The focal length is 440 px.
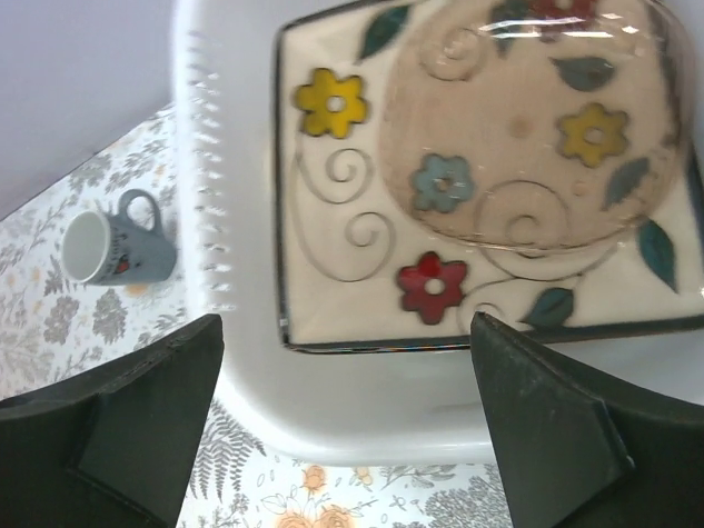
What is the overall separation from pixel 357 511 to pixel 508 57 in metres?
0.336

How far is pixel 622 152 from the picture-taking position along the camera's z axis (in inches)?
8.45

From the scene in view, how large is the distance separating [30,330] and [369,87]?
0.550 metres

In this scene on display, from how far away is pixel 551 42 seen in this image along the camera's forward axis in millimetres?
237

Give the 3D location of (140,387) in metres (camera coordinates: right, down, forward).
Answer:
(-0.044, 0.026, 0.090)

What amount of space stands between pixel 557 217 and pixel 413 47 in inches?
5.14

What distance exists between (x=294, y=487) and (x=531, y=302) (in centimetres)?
26.8

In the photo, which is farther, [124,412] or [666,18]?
[666,18]

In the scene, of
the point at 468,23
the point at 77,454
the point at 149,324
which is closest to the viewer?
the point at 77,454

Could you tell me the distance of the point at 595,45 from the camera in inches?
9.01

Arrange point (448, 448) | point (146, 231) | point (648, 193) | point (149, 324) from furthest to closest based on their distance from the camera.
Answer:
point (149, 324) > point (146, 231) > point (648, 193) > point (448, 448)

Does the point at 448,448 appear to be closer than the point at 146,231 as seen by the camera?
Yes

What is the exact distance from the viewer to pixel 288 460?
0.372 meters

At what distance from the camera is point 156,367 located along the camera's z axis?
0.097 meters

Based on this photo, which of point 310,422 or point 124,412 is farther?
point 310,422

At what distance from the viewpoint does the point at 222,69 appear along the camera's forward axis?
0.287 metres

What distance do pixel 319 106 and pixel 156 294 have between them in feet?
0.997

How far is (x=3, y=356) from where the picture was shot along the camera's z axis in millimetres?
572

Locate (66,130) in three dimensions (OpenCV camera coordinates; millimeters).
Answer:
(-330, -154, 499)

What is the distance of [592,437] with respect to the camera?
0.243 ft

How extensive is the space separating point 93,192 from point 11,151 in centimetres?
9.5

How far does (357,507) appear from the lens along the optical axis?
341 mm

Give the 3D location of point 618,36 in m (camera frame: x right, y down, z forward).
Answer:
(0.138, -0.118, 0.225)
